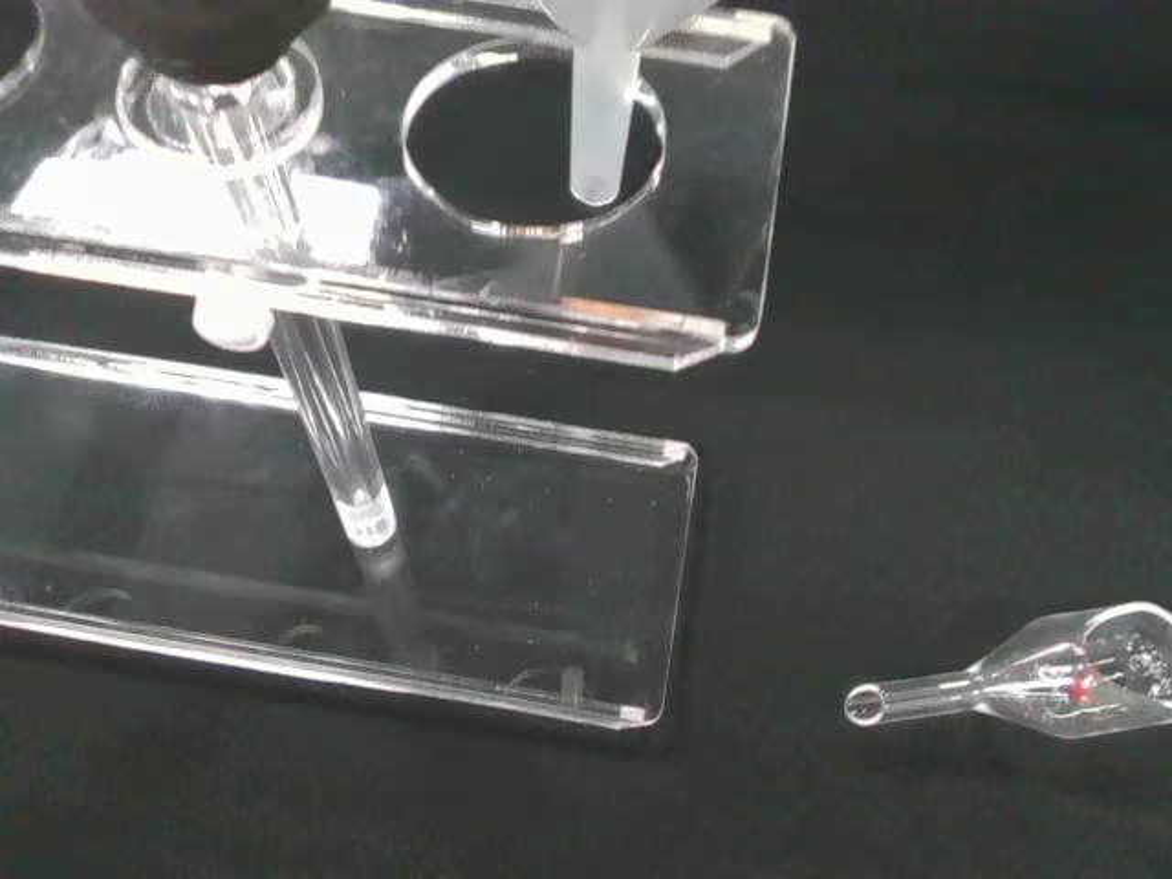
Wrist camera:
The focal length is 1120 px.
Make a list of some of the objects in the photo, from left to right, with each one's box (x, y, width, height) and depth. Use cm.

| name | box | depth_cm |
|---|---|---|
| clear acrylic rack | [0, 0, 793, 370] | 18.2 |
| clear acrylic rack | [0, 337, 696, 392] | 35.8 |
| clear glass tube | [150, 62, 247, 486] | 19.5 |
| clear glass tube | [844, 602, 328, 136] | 32.4 |

